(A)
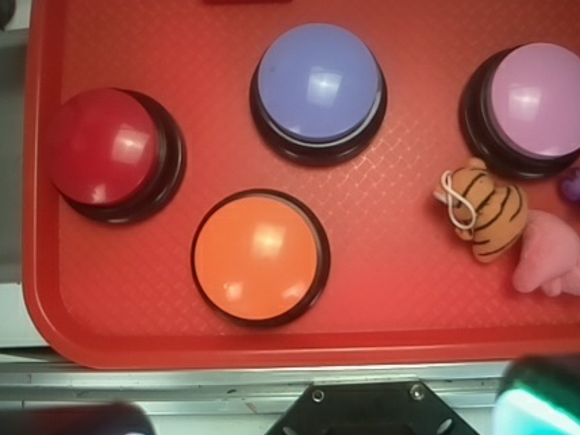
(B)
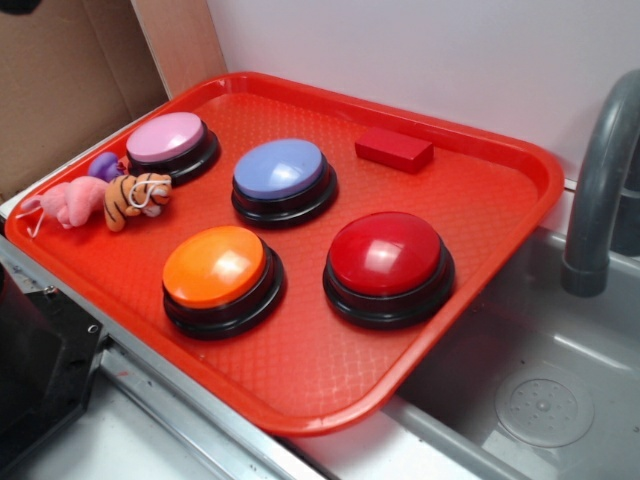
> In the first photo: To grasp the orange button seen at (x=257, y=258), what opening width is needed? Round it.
0.08 meters
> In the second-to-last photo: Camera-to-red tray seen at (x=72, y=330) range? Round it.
0.28 meters
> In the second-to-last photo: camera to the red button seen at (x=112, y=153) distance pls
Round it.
0.26 meters
